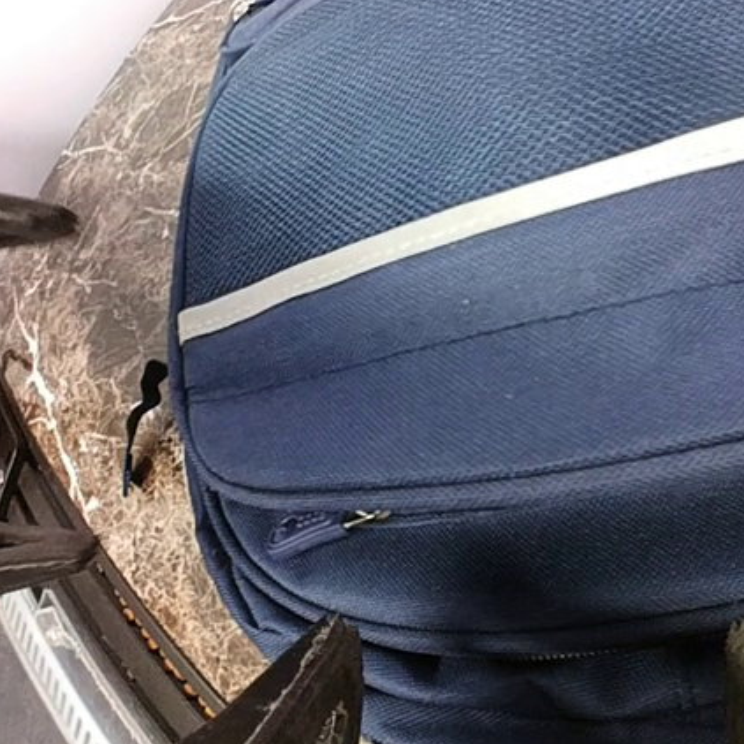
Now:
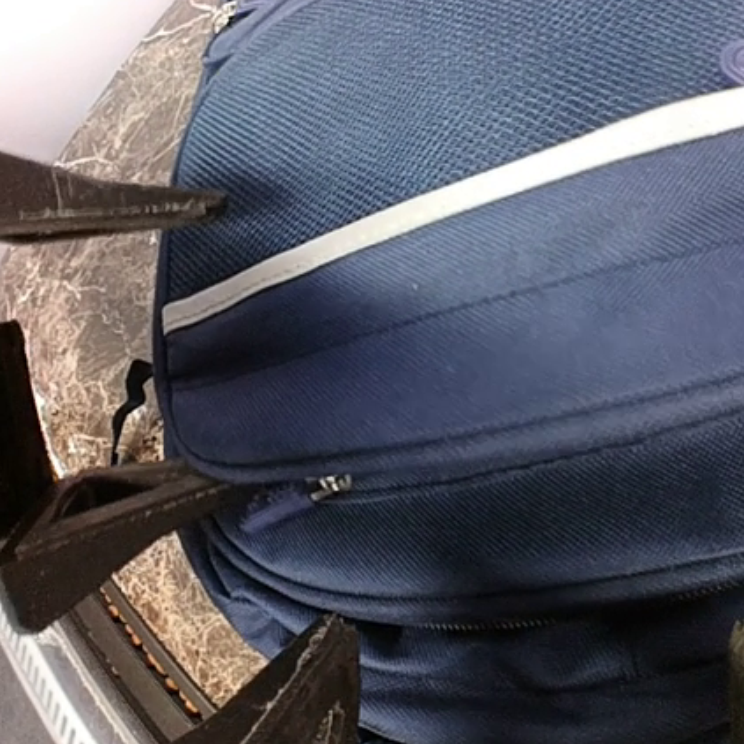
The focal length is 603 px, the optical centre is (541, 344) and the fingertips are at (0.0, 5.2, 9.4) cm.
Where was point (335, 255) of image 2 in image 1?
[374, 264]
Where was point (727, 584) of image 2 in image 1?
out of view
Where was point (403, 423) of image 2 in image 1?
[457, 455]
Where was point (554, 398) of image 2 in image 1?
[623, 434]
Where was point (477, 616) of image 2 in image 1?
[522, 649]
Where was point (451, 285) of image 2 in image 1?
[506, 302]
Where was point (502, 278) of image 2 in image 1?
[563, 296]
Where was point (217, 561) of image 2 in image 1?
[242, 585]
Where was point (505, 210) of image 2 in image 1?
[567, 222]
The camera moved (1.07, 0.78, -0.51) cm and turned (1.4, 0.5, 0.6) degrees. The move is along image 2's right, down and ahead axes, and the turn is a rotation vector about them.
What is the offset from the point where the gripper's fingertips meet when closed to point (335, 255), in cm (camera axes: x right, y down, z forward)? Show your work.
Match in image 1: (374, 264)
Lens distortion: too large to triangulate
Estimated depth ≈ 12.5 cm
Right of the camera ≈ -4.5 cm
Down from the camera ≈ -1.9 cm
Offset = (right, down, depth) - fingertips = (-4.5, -1.9, 12.5) - (0.0, 5.2, 9.4) = (-4.5, -7.1, 3.1) cm
Between the fingers? no
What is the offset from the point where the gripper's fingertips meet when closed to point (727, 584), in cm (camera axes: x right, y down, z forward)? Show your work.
Match in image 1: out of view, so can't triangulate
Estimated depth ≈ 10.1 cm
Right of the camera ≈ 3.4 cm
Down from the camera ≈ 4.4 cm
Offset = (right, down, depth) - fingertips = (3.4, 4.4, 10.1) - (0.0, 5.2, 9.4) = (3.4, -0.8, 0.7) cm
Between the fingers? maybe
